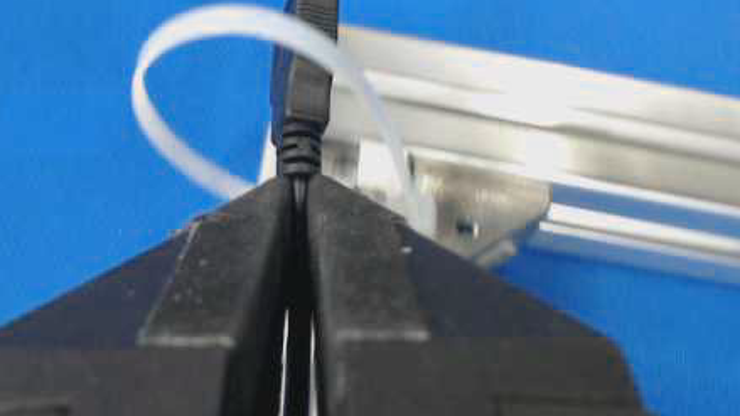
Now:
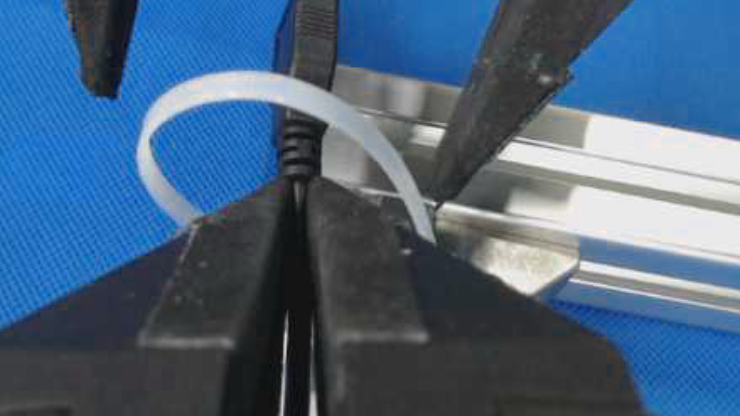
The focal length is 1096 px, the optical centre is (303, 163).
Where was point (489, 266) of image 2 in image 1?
[465, 212]
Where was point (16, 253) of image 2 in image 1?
[14, 201]
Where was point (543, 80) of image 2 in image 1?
moved
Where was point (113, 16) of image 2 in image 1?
moved
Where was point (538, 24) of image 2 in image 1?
moved
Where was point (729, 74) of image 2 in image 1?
[702, 38]
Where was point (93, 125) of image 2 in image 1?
[89, 82]
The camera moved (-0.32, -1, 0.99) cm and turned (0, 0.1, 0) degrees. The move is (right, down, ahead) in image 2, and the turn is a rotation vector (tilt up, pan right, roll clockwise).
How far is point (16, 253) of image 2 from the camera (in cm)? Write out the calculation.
Same point in image 1: (14, 201)
Lens distortion: small
Without the rotation = (14, 201) rotated by (0, -0.1, 0) degrees = (12, 201)
Shift in y = 201 - 253 = -52 px
Pixels from centre = 201 - 163 = 38 px
Depth = (focal length * move down - pixels from centre * move ahead) / shift = (1096 * (-1) - 38 * 0.99) / (-52) = (-1096 - 37.62) / (-52) = -1133.62 / (-52) = 21.8 cm
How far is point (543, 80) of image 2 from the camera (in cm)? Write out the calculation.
Same point in image 1: it moved, so can't triangulate
Depth by eye: about 14.1 cm
